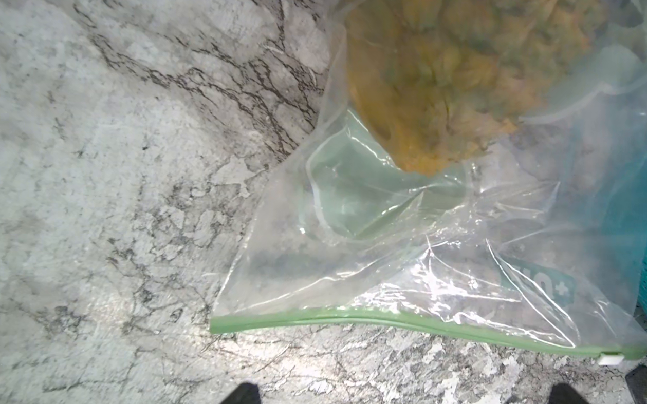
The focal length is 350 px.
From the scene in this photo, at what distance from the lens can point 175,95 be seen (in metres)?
0.20

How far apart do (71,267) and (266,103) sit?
128 millimetres

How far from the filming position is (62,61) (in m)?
0.20

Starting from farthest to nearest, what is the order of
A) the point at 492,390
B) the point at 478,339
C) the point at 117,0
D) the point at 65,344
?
1. the point at 492,390
2. the point at 478,339
3. the point at 65,344
4. the point at 117,0

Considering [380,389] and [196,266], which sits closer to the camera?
[196,266]

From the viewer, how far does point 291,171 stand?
21.5cm

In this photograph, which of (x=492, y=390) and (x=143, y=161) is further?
(x=492, y=390)

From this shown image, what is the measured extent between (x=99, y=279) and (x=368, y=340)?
0.16 metres

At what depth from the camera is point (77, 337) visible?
0.713ft

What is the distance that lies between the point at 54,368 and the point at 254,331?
0.10 meters

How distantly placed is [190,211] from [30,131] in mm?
76

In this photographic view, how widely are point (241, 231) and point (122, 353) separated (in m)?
0.09

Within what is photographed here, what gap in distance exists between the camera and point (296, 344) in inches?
9.15

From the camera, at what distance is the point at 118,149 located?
0.20 meters

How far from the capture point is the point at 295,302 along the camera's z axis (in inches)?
8.88

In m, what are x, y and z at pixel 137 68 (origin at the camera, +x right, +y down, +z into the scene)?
(-0.091, -0.063, 0.199)

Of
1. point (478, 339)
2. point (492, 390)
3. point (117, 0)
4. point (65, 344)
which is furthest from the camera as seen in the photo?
point (492, 390)

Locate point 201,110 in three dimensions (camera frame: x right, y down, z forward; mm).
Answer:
(-63, -46, 205)

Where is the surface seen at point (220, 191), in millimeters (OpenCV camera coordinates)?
(-55, -5, 213)

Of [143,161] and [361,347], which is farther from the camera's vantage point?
[361,347]

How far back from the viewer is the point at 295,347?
233 mm

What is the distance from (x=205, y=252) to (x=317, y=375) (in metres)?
0.11

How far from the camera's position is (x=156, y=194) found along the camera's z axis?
0.21 m
